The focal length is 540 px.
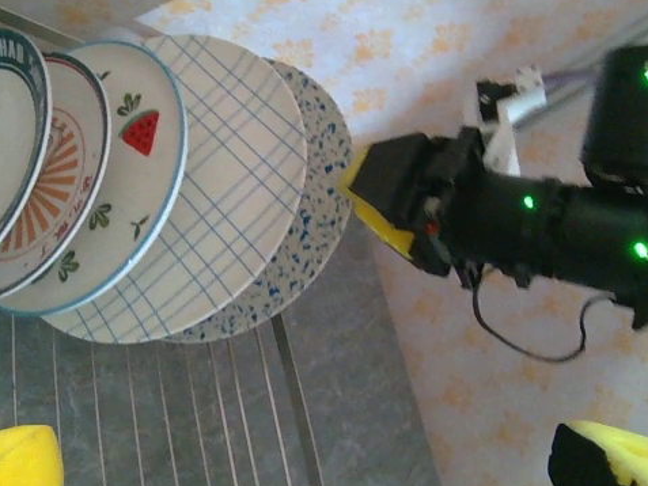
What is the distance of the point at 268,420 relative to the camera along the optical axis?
0.548 metres

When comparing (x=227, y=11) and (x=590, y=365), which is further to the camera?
(x=590, y=365)

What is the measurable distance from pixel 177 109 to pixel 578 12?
53.4 centimetres

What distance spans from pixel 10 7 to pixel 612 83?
474 millimetres

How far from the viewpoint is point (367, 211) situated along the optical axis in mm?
382

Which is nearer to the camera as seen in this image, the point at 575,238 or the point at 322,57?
the point at 575,238

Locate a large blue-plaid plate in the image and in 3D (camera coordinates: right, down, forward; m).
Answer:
[228,185], at (-0.069, -0.042, 0.383)

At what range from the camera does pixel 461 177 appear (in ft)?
1.011

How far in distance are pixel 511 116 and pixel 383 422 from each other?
18.45 inches

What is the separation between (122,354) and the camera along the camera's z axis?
45.7cm

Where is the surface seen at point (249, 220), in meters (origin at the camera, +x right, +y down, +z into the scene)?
(-0.052, -0.015, 0.367)

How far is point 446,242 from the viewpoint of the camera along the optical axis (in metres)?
0.320

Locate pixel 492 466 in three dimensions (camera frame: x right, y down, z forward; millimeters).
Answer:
(233, 310, 743)

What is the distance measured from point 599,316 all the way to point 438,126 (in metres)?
0.338

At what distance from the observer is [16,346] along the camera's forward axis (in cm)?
39.4

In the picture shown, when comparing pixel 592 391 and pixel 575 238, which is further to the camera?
pixel 592 391

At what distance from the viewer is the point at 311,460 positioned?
0.423 meters

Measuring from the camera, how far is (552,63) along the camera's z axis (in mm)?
727
